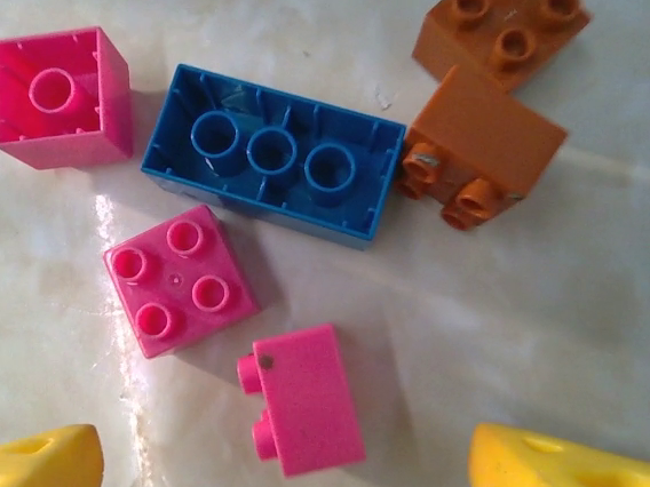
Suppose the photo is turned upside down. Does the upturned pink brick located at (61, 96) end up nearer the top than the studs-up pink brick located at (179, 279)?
No.

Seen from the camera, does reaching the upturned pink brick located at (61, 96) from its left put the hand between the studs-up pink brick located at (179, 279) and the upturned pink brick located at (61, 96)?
No.

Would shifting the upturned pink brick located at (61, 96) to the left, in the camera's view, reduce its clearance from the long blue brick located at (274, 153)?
No.

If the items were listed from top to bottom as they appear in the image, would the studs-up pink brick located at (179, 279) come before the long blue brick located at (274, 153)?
No.

